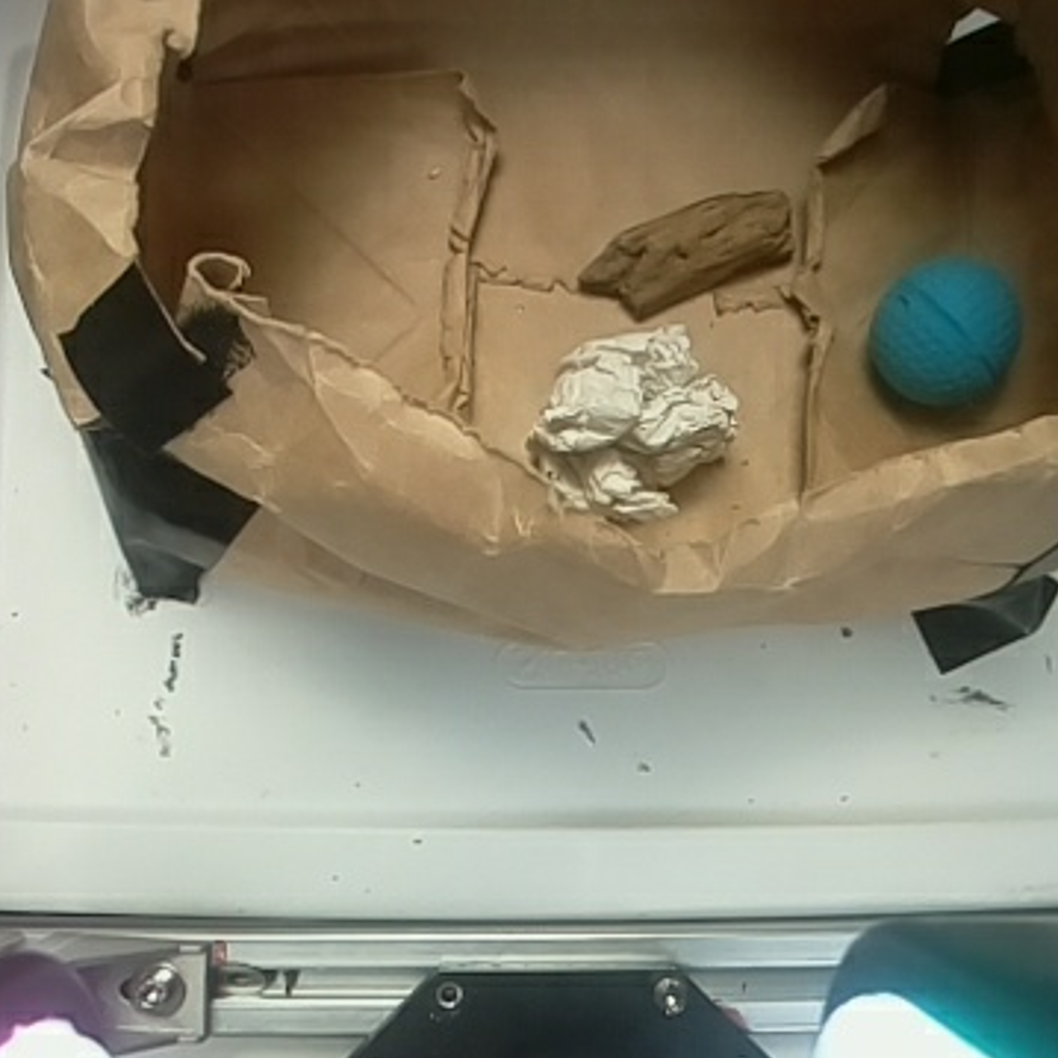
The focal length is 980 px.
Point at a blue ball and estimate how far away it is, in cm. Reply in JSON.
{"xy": [941, 334], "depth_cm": 25.7}
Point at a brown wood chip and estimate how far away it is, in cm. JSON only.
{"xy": [694, 243], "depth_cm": 27.7}
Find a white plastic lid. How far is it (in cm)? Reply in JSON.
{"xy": [567, 761], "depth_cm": 28.3}
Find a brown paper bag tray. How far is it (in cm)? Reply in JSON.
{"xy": [422, 508], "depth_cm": 16.4}
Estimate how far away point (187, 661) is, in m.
0.287
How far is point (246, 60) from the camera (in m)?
0.288
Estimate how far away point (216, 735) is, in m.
0.286
